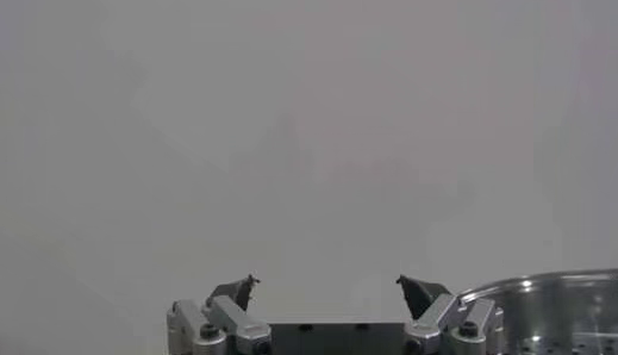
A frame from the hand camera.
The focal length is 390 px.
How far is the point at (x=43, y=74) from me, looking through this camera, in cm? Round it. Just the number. 62
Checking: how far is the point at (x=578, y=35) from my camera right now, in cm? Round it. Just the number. 62
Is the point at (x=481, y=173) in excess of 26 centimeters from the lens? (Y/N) Y.
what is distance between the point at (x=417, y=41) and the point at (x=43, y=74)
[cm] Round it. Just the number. 59
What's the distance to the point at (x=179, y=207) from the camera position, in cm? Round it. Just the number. 63
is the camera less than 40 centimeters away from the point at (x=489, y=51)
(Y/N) N.
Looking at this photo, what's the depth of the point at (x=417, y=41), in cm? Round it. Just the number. 62
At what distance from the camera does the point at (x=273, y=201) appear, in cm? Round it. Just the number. 63
